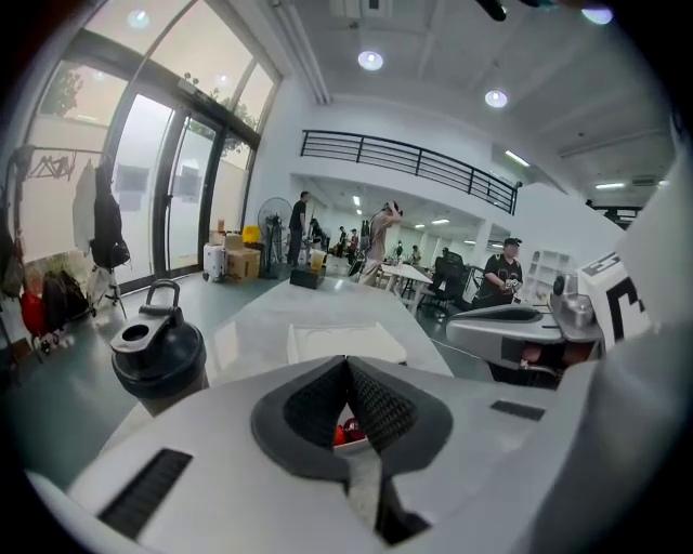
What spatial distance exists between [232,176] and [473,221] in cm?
615.5

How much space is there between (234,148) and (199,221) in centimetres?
149.1

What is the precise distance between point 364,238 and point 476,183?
4.05m

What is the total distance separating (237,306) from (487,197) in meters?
6.19

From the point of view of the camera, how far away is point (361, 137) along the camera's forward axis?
3.50 meters

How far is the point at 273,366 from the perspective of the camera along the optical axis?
324mm

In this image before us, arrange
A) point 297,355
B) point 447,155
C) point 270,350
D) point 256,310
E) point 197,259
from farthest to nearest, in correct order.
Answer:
point 447,155, point 197,259, point 256,310, point 270,350, point 297,355

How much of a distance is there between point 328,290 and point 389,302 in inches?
13.51

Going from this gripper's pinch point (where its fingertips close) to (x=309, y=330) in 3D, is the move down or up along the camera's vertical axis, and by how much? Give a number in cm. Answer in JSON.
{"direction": "down", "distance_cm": 7.1}

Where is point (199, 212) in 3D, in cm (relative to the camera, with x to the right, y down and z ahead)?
(-232.4, -103.7, 200.2)

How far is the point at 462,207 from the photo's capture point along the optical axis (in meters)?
3.57

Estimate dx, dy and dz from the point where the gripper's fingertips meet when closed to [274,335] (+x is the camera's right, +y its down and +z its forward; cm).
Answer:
(-20.7, 11.2, 31.4)

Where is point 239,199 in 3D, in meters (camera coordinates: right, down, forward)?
(-2.161, -1.596, 2.832)

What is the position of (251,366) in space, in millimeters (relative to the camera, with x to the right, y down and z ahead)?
(-206, 197, 306)

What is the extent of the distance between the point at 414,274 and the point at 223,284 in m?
2.86

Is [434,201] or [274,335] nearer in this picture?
[274,335]

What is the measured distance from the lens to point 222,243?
217.7cm

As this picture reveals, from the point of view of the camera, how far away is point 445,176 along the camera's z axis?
352.9 cm

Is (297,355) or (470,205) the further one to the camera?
(470,205)

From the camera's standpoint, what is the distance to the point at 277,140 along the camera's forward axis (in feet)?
9.28

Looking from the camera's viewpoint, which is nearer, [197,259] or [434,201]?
[197,259]

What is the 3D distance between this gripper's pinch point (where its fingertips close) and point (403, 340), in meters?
0.50

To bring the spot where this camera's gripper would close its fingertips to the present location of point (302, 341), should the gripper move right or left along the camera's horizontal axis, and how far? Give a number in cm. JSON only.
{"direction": "left", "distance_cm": 9.8}

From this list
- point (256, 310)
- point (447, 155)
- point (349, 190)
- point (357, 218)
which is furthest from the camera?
point (357, 218)

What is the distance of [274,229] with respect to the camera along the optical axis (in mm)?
3090

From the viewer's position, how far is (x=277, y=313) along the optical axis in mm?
540

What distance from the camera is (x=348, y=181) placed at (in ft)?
12.75
